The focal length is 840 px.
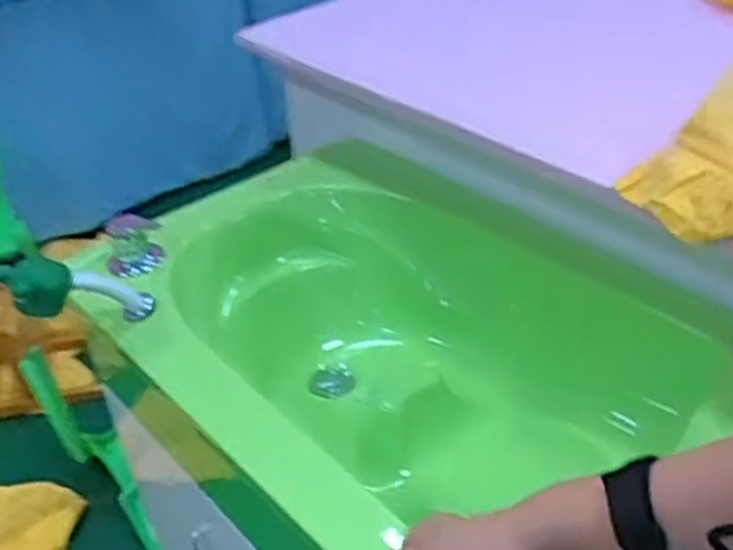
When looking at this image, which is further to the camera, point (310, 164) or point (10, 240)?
point (10, 240)

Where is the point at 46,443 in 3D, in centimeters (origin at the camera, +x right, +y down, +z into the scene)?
(-76.5, 40.2, 200.7)

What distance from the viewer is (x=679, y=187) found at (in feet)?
3.104

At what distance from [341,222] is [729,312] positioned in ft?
1.883

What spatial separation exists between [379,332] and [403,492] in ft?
0.976

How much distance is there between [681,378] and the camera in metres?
1.039

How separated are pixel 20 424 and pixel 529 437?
4.804 feet

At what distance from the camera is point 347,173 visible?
56.51 inches

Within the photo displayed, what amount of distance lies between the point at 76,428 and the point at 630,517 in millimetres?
1585

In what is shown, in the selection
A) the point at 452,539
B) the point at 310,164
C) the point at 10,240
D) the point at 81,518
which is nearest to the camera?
the point at 452,539

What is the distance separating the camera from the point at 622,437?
3.542ft

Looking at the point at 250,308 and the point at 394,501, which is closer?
the point at 394,501

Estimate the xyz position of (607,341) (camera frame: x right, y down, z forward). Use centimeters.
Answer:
(31.1, 8.6, 109.7)

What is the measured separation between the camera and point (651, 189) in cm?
96.9

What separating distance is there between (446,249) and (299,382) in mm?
325

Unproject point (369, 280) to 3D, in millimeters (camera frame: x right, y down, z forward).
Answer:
(4, 9, 1335)

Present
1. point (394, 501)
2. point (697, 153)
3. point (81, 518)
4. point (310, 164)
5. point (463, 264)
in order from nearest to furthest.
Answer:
point (697, 153) → point (394, 501) → point (463, 264) → point (310, 164) → point (81, 518)

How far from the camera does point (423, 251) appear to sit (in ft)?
4.231

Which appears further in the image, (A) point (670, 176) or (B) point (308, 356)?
(B) point (308, 356)

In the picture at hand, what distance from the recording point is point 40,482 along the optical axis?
197.4 cm

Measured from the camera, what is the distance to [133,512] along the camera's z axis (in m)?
1.725

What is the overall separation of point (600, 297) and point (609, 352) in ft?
0.236

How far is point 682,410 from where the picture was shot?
1.044 meters
